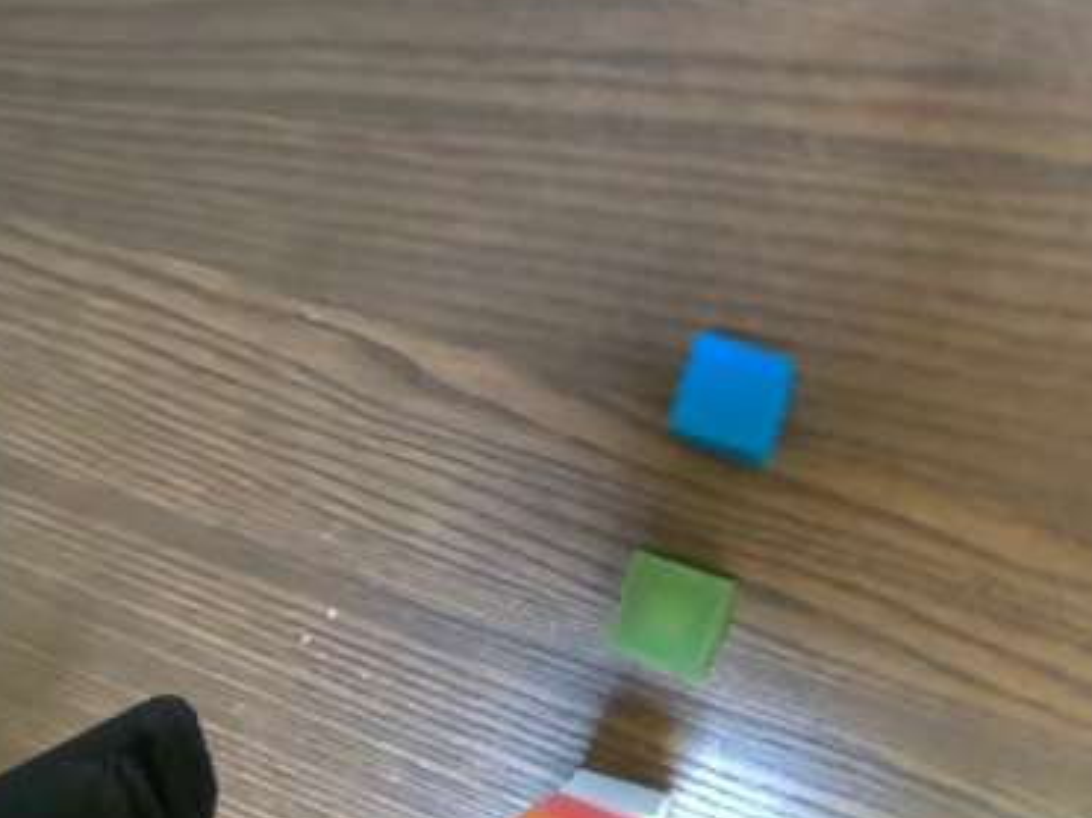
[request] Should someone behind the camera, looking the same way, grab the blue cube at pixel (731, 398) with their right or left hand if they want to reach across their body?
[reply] left
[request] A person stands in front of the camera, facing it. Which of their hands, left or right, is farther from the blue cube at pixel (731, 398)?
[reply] right
